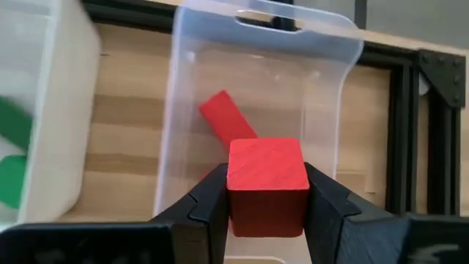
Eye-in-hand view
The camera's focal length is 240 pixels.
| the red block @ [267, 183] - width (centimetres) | 2.8 |
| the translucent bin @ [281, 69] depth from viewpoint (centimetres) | 25.8 |
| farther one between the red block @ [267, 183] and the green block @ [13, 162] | green block |
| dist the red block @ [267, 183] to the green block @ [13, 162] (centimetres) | 22.6 |
